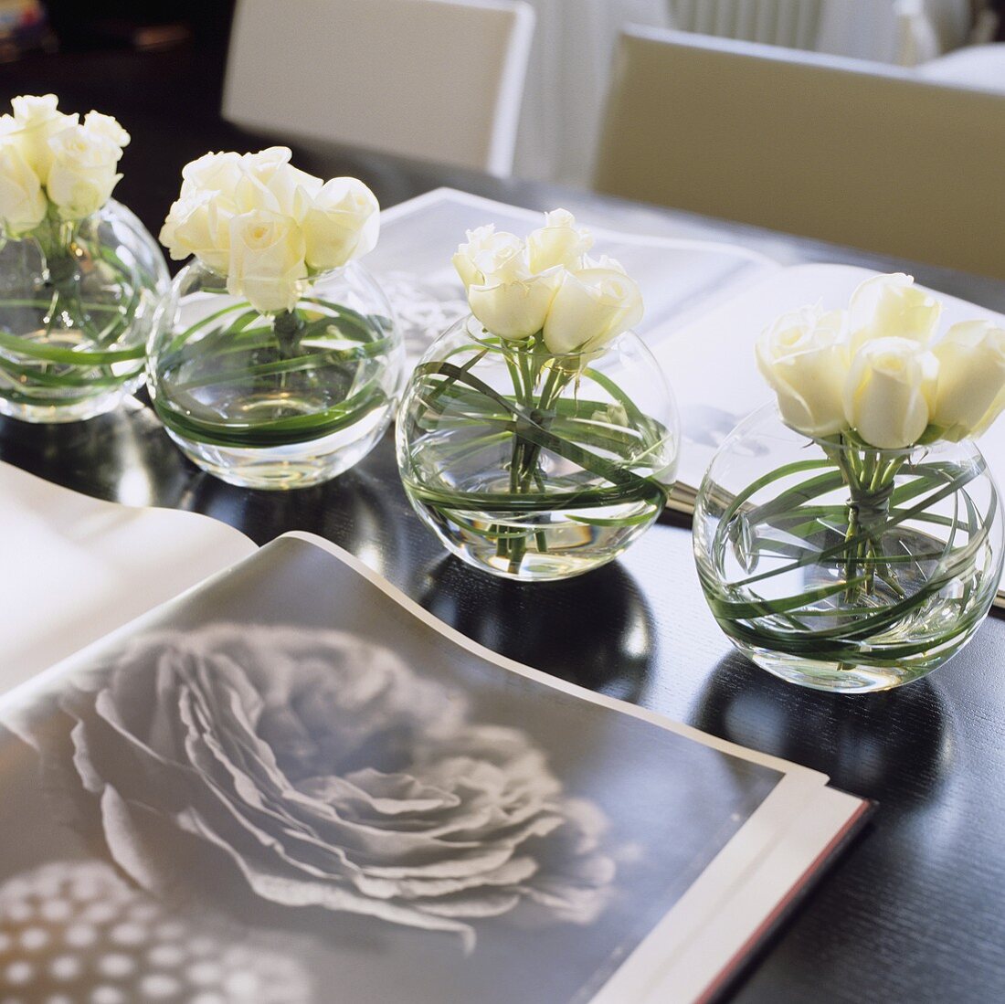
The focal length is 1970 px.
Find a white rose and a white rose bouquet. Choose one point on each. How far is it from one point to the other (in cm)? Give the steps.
White rose: at (807, 369), depth ≈ 78.2 cm
White rose bouquet: at (538, 402), depth ≈ 88.7 cm
Difference across the image ≈ 10.5 cm
Depth difference = 88.7 - 78.2 = 10.5 cm
Distance = sqrt(difference across the image^2 + depth difference^2) = sqrt(10.5^2 + 10.5^2) = 14.8 cm
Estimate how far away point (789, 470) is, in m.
0.839
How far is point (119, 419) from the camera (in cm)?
109.9
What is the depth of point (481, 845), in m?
0.764
